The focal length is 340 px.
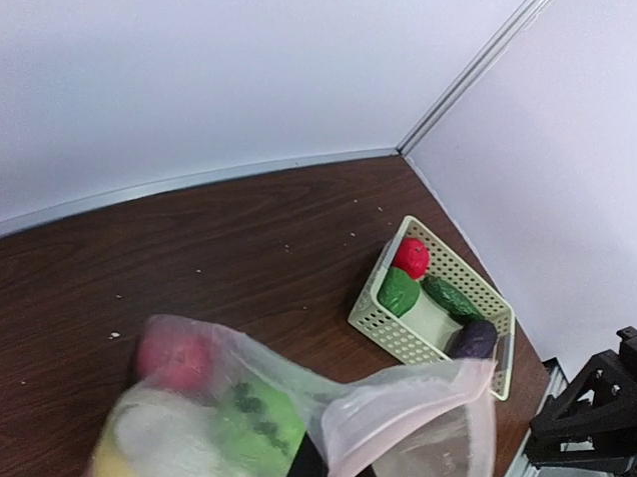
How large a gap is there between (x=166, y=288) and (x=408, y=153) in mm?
713

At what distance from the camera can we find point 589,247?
1.914 feet

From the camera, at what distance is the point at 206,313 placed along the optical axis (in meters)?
0.396

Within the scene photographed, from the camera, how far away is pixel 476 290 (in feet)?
1.908

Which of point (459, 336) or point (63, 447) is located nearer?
point (63, 447)

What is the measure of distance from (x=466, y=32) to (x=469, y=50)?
7.2cm

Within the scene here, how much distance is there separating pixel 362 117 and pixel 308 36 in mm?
276

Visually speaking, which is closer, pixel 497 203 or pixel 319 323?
pixel 319 323

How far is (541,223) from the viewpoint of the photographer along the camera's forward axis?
2.169ft

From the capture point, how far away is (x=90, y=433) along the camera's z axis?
255 millimetres

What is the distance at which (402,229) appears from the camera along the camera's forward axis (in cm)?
52.7

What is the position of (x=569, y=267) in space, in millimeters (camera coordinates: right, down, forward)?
(577, 63, 626)

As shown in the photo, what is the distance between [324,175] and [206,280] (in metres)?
0.327

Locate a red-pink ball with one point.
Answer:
(174,359)

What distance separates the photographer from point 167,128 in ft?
1.331

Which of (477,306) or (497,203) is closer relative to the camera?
(477,306)

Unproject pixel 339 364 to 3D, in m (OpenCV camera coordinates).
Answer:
(0.028, 0.173, 0.439)

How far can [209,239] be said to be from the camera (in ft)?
1.494
